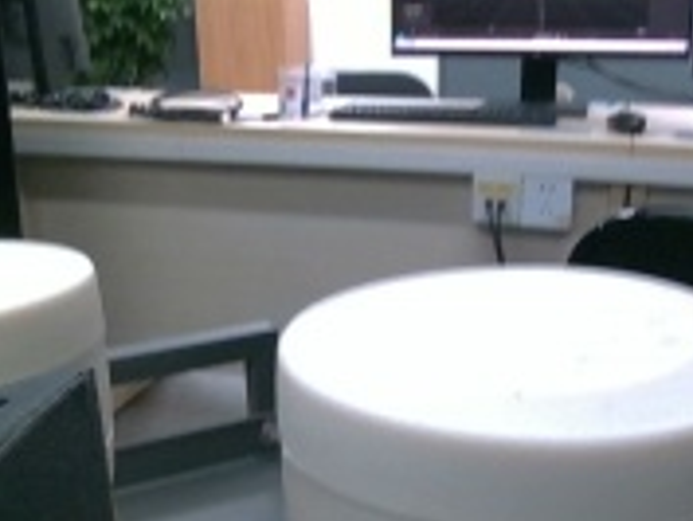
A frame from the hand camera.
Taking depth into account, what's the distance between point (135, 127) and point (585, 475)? 1.65 m
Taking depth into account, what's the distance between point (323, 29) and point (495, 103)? 2.30 m
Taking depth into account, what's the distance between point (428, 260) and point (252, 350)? 1.19 m
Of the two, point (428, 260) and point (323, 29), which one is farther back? point (323, 29)
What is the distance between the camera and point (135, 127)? 1.66 m
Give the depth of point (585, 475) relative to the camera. 0.09 m
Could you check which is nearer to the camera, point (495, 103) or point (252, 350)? point (252, 350)
